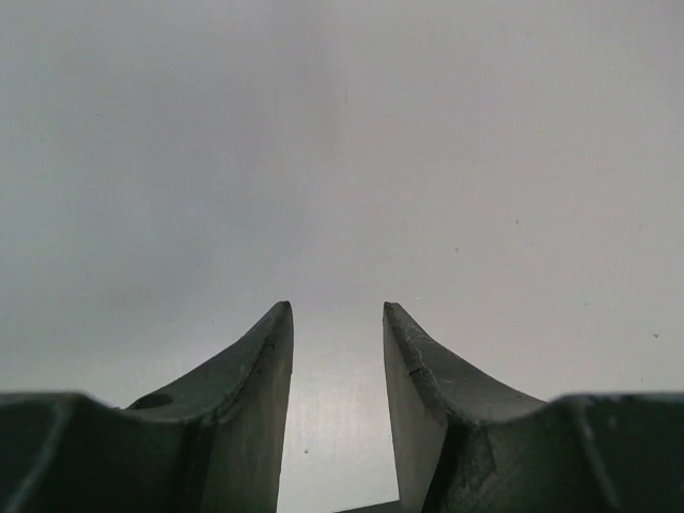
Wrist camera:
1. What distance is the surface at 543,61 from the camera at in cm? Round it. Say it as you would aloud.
twenty-four centimetres
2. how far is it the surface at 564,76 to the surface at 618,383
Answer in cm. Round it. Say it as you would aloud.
seventeen centimetres
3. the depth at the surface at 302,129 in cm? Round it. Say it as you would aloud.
twenty centimetres
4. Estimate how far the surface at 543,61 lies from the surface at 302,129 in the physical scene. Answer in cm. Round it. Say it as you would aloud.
thirteen centimetres
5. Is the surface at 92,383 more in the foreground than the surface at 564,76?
yes
